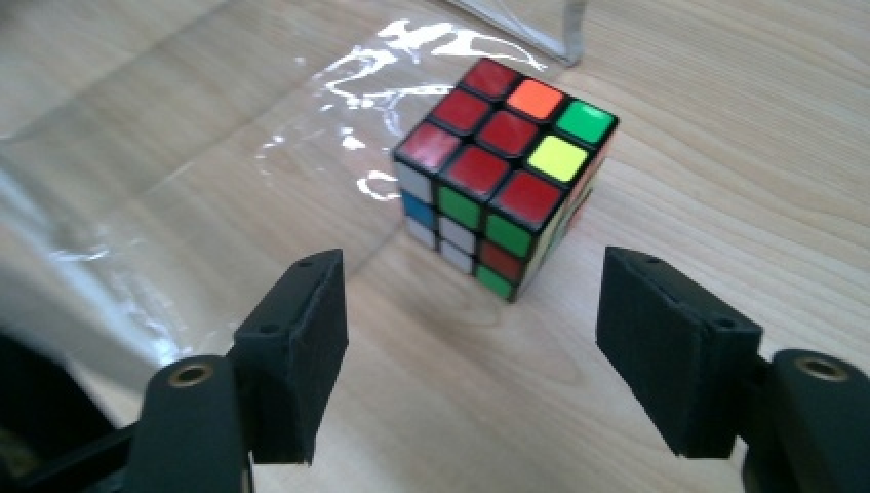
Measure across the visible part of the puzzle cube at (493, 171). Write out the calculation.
True size ≈ 7.3 cm
Edges: (438, 249), (552, 89)
Apparent size = √((552 - 438)² + (249 - 89)²) = 196 px
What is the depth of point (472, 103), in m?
0.153
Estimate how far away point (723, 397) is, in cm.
6.9
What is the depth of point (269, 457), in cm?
7.0
